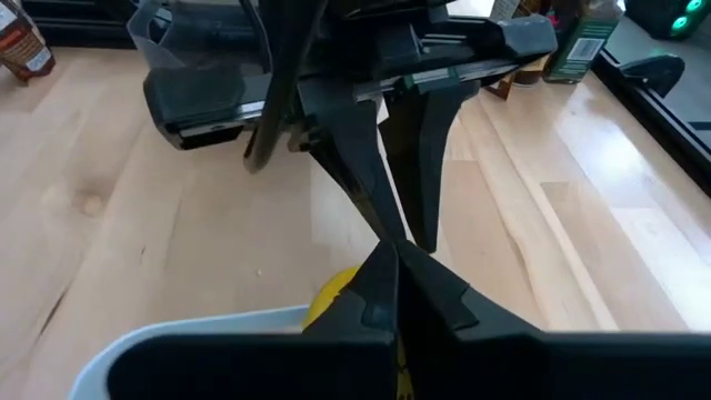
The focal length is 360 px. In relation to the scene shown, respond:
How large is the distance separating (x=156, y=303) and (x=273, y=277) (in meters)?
0.064

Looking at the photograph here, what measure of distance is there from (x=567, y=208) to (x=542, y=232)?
34mm

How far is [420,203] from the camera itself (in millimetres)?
162

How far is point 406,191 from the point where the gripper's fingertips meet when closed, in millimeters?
68

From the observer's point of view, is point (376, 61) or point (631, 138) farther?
point (631, 138)

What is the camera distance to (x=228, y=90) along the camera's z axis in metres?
0.139

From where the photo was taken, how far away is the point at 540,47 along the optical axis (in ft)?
0.540

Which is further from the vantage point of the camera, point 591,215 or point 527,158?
point 527,158

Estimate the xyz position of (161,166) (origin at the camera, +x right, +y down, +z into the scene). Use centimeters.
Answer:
(-13.6, -2.2, 25.4)

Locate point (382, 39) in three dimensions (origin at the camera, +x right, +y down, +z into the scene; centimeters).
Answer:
(1.2, -6.2, 14.1)

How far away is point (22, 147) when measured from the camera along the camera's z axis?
9.99 inches

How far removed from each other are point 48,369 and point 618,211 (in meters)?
0.361

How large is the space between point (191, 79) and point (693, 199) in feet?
1.174

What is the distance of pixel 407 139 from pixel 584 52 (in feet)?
1.030

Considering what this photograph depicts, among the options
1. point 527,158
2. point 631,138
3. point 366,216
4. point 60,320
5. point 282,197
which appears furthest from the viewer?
point 631,138

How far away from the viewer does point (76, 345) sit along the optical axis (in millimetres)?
178

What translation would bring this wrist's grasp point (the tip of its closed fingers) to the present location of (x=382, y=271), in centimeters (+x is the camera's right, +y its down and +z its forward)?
(-0.4, -0.1, -2.6)

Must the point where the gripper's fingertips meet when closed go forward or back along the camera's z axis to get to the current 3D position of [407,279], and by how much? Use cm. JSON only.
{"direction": "back", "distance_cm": 2.5}

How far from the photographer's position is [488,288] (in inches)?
8.51

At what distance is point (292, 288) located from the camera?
0.207 m

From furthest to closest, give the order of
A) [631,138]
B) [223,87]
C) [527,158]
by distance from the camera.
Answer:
[631,138], [527,158], [223,87]

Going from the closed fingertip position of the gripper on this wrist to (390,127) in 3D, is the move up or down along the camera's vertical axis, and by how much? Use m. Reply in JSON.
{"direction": "up", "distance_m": 0.054}

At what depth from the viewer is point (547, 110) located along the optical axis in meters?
0.334

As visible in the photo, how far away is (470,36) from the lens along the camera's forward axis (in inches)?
6.18

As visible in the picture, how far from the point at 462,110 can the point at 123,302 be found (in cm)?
29.0

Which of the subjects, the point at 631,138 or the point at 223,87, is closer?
the point at 223,87

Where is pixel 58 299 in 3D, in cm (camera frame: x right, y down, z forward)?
(-15.8, 5.5, 19.1)
